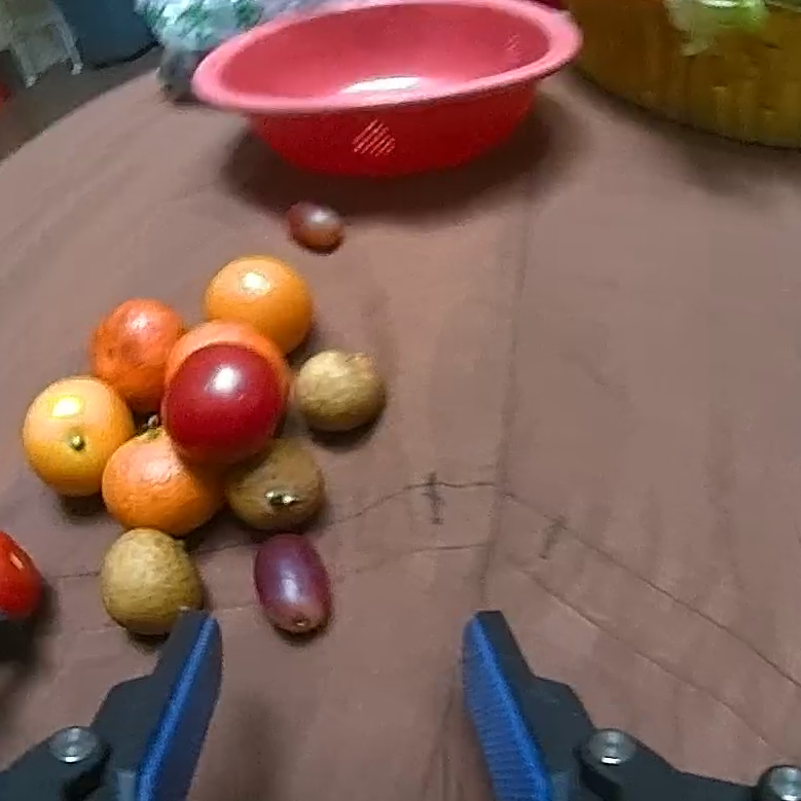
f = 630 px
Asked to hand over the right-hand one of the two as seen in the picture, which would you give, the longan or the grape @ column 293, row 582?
the grape
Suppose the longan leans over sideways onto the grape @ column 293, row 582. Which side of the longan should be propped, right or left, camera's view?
right
